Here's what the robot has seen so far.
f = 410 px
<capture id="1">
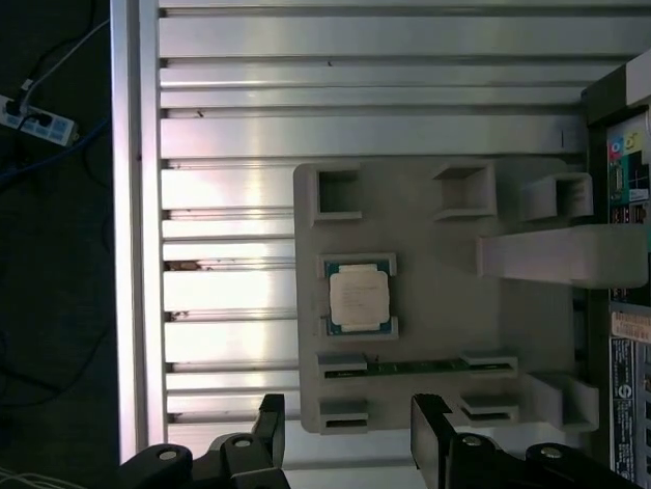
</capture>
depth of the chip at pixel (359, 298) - 0.301 m.
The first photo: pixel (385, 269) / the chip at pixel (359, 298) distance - 0.029 m.
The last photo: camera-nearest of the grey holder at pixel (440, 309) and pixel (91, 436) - The grey holder at pixel (440, 309).
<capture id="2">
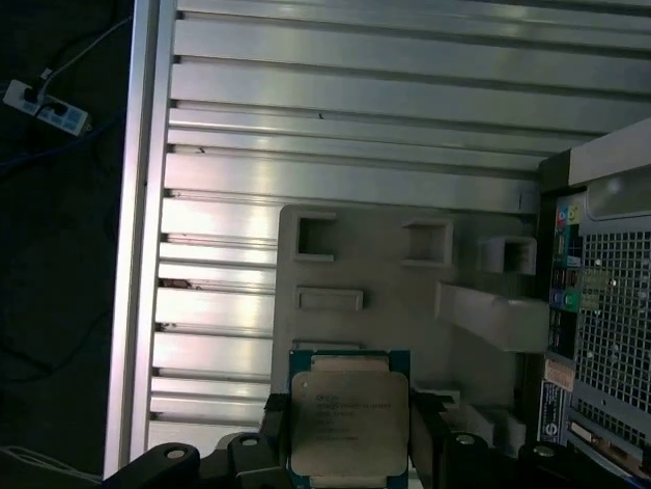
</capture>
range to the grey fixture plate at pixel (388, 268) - 0.360 m.
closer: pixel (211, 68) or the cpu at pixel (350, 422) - The cpu at pixel (350, 422).
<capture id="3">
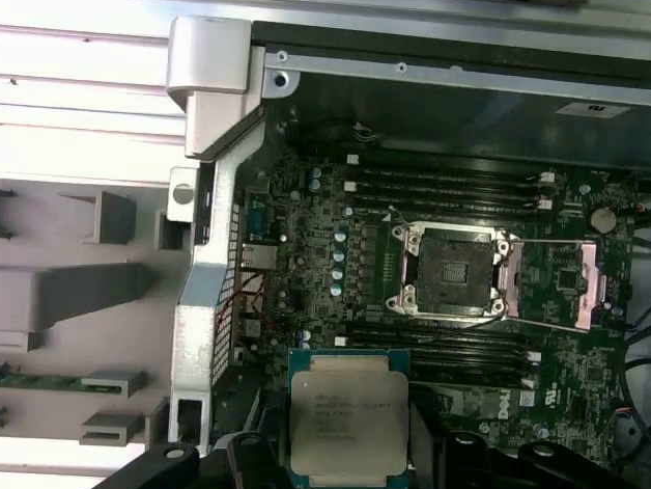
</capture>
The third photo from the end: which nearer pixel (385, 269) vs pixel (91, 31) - Pixel (385, 269).
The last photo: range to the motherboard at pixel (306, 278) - 0.322 m.
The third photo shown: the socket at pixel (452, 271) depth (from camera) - 0.321 m.
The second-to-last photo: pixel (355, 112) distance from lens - 0.369 m.
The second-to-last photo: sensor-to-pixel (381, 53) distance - 0.369 m.
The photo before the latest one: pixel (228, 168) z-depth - 0.364 m.
